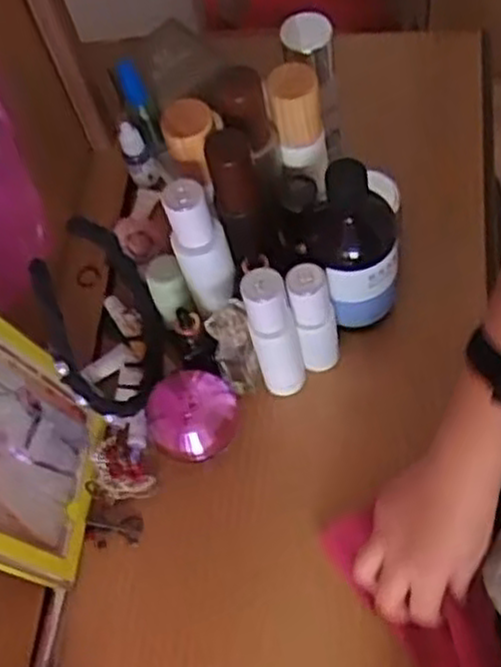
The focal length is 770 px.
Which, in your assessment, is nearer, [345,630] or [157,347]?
[345,630]

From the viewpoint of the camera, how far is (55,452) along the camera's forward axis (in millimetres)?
617

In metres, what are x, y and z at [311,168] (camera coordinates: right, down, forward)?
(0.051, -0.130, 0.655)

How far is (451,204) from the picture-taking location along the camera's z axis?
84.5cm

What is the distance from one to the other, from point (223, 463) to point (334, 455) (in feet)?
0.315

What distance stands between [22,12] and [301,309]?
401 millimetres

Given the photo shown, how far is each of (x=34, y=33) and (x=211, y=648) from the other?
0.568 meters

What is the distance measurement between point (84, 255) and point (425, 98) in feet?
1.221

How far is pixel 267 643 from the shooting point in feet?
1.974

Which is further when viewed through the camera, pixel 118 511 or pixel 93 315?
pixel 93 315

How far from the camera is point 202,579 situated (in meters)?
0.622

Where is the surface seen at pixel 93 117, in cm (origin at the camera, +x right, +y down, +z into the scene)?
(-14.3, -19.6, 78.3)

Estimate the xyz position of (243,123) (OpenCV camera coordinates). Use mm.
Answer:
(-3, -150, 602)

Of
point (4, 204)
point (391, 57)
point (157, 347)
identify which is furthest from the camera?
point (391, 57)

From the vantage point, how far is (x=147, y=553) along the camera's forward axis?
623mm

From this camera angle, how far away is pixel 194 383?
63.8cm

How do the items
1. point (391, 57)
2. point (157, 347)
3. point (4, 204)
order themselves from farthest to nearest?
point (391, 57) > point (157, 347) > point (4, 204)

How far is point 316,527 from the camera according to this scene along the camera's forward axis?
2.109 ft

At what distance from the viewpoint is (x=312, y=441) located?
661 mm

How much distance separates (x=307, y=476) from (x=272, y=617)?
12.2 centimetres

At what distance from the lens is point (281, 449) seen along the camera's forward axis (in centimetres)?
65.7

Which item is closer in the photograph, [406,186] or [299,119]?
[299,119]

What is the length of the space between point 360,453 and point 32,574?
281mm
